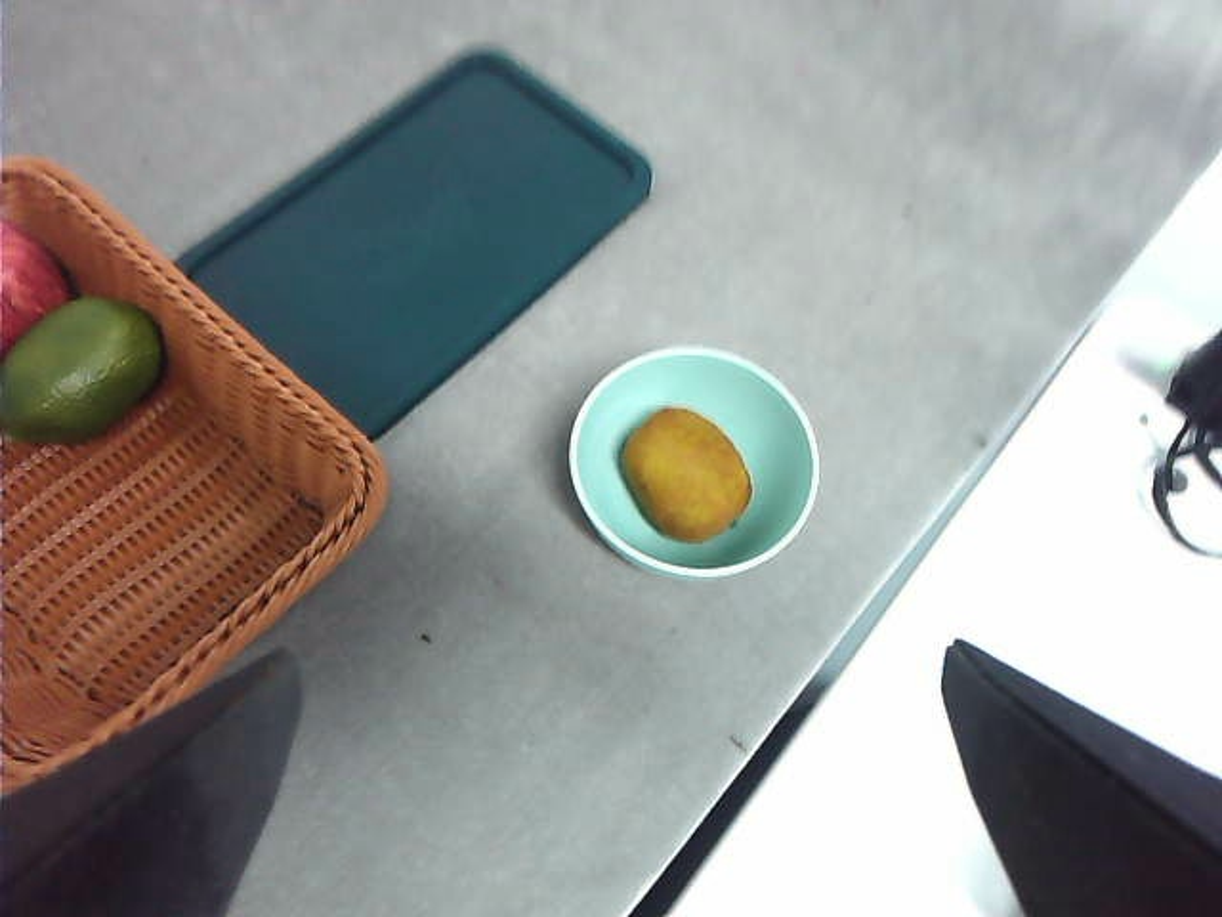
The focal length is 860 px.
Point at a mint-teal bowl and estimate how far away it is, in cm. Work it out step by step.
Location: (722, 386)
Edges: (569, 462), (818, 462)
Size in the image = 818 - 569 = 249 px
Real size: about 12.3 cm
Distance from the camera = focal length * real size / size in the image = 860 * 12.3 / 249 = 42.5 cm
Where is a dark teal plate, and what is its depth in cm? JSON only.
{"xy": [379, 268], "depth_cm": 51.0}
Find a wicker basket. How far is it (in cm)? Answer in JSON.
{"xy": [163, 539], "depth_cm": 42.6}
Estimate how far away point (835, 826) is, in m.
0.400
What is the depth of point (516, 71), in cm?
57.6
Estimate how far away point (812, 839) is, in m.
0.397
